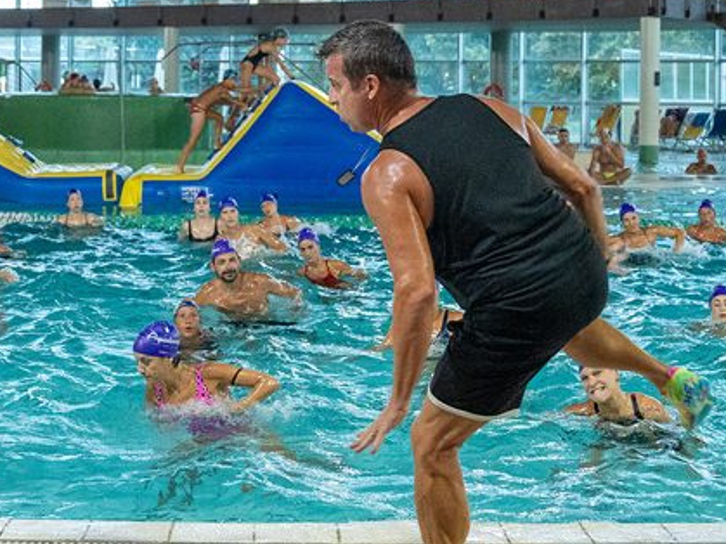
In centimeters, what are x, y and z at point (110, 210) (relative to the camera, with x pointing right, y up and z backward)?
(-271, 66, -1642)

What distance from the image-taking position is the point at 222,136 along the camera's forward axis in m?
20.3

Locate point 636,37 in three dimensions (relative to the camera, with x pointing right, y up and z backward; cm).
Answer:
(567, 486, -3228)

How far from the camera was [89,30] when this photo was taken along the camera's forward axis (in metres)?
29.0

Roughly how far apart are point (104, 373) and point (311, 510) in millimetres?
2859

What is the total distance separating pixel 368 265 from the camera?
505 inches

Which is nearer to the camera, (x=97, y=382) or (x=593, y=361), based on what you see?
(x=593, y=361)

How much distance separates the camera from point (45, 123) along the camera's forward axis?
22.9 meters

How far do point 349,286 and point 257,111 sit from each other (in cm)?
614

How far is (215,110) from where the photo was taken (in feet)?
64.4

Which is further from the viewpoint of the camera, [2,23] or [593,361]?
[2,23]

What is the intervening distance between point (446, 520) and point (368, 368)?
5.29 meters

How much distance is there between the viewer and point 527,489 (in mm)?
6388

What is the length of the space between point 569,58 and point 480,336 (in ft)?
96.2

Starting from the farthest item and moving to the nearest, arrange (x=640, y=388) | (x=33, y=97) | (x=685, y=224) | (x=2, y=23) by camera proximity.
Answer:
(x=2, y=23) > (x=33, y=97) > (x=685, y=224) > (x=640, y=388)

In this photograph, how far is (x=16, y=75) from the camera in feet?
115

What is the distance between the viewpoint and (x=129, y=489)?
6.36m

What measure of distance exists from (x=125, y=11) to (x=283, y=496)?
22722 millimetres

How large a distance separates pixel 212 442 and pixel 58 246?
23.4ft

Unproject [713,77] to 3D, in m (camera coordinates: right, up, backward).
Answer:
(7.08, 3.94, -31.59)

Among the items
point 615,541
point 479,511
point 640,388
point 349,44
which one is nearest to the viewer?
point 349,44

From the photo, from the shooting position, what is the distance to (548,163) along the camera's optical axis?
11.4 feet

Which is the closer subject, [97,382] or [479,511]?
[479,511]
